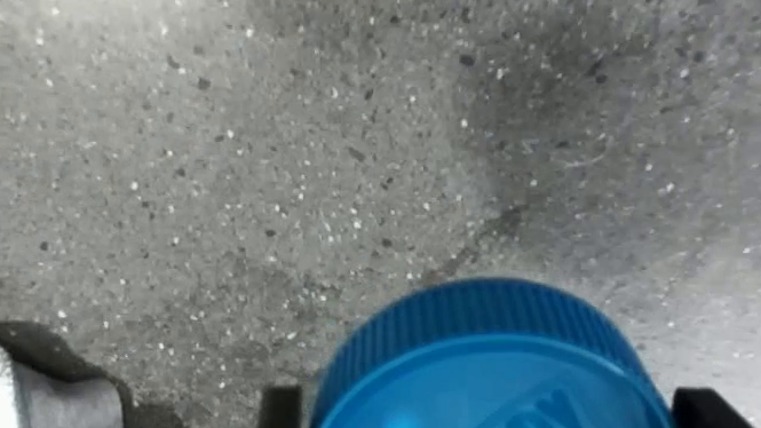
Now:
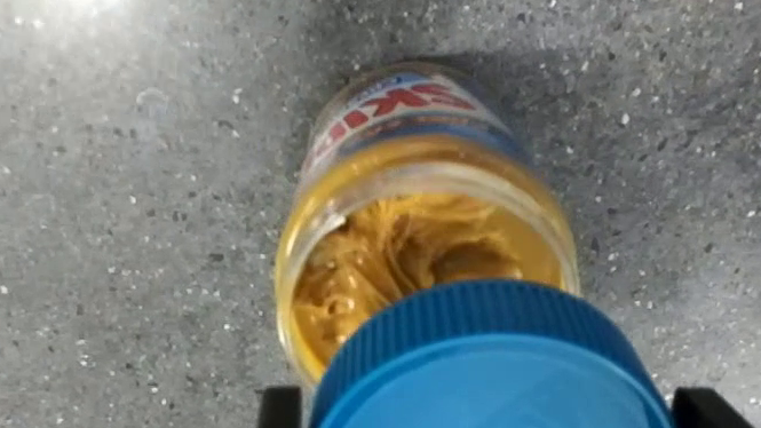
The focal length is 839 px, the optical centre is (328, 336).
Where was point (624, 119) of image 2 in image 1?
out of view
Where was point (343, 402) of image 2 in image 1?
moved
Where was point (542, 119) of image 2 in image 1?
out of view
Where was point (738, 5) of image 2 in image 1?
out of view
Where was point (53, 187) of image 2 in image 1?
out of view
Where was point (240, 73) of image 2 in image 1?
out of view
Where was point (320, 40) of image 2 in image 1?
out of view
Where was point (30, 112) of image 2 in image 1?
out of view
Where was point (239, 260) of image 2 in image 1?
out of view
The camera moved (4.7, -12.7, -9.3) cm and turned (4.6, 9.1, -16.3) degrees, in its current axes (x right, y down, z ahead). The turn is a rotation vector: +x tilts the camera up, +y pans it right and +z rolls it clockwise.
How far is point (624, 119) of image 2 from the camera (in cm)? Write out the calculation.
Match in image 1: out of view, so can't triangulate
Estimated depth ~ 29.5 cm
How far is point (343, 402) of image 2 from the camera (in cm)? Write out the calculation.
Match in image 1: it moved, so can't triangulate
Estimated depth ~ 16.0 cm
